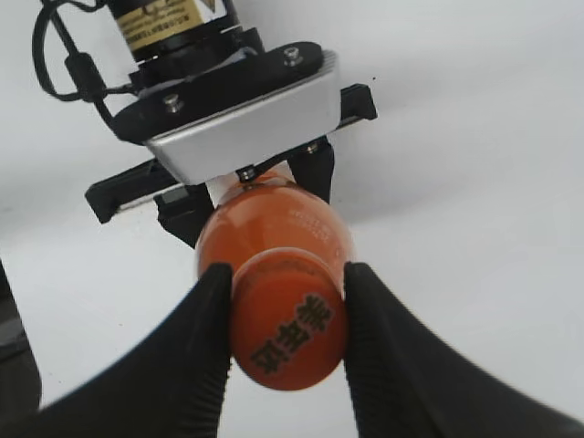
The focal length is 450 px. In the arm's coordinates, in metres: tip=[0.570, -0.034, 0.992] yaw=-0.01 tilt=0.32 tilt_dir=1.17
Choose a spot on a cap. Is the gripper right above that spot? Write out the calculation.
Cap: pixel (287, 331)
Where the gripper would land: (290, 295)
Error right in the picture: about -0.003 m
Error up in the picture: about -0.002 m
Picture right, in the arm's axes = (cos(yaw), sin(yaw)) = (cos(-0.01), sin(-0.01)) = (1.000, -0.010)
Picture up, in the arm's axes = (-sin(yaw), cos(yaw)) = (0.010, 1.000)
Move = error right * picture right + error up * picture up = -0.003 * (1.000, -0.010) + (-0.002) * (0.010, 1.000) = (-0.003, -0.002) m
Goal = tip + move = (0.570, -0.034) + (-0.003, -0.002) = (0.567, -0.036) m
Distance to move = sqrt((-0.003)^2 + (-0.002)^2) = 0.004 m
Lined up (within 0.02 m)? 0.004 < 0.02, so yes
